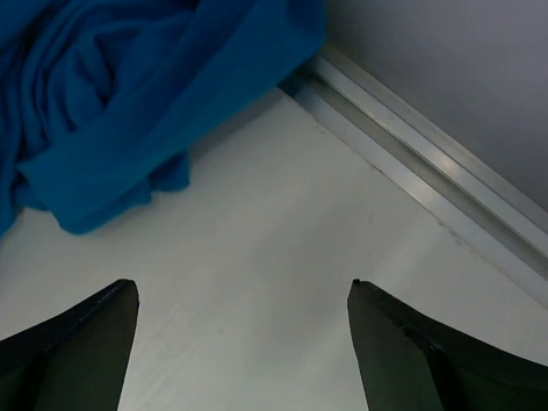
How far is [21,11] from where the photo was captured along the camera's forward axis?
0.216 m

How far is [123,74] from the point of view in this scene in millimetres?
221

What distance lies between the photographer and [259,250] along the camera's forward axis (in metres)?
0.243

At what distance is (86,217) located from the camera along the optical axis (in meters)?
0.229

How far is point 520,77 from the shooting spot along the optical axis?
0.190 meters

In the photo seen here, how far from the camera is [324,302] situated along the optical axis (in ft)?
0.773

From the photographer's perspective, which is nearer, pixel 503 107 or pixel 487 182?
pixel 503 107

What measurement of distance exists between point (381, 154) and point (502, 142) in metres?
0.057

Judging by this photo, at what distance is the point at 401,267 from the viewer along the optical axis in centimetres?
23.5

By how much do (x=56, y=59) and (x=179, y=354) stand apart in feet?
0.543

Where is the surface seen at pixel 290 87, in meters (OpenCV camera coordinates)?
(0.009, -0.066, 0.261)

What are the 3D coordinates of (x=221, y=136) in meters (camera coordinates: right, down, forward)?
(-0.029, -0.038, 0.254)

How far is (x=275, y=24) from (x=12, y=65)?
0.137 meters

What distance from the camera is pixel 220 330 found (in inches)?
9.37

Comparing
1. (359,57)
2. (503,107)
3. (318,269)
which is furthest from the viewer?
(359,57)

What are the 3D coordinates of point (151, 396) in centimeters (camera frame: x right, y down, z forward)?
(-6.5, 10.2, 23.6)

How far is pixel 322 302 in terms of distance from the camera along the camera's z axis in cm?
23.6

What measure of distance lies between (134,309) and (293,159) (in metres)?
0.131

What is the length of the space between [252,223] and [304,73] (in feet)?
0.299

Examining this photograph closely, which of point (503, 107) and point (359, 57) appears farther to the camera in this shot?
point (359, 57)

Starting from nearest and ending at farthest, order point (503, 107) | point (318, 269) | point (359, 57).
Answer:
point (503, 107) < point (318, 269) < point (359, 57)

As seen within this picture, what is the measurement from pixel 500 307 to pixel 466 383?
0.583 ft

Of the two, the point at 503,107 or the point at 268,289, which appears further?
the point at 268,289
